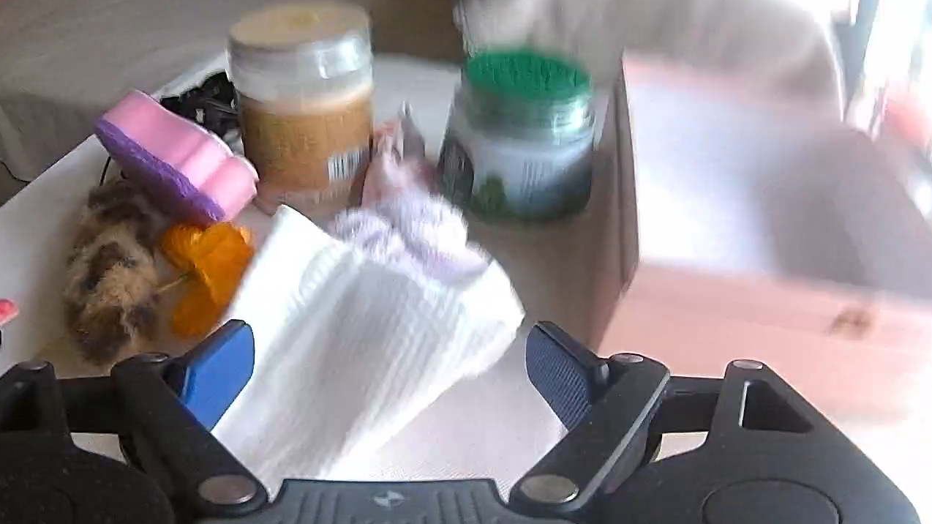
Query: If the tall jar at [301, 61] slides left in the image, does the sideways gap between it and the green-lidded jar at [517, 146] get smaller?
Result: No.
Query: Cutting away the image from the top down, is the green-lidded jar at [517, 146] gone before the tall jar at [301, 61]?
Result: No.
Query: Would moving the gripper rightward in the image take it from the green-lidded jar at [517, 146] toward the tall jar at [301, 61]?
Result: No.
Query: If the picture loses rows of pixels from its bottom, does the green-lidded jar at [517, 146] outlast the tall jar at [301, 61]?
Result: No.
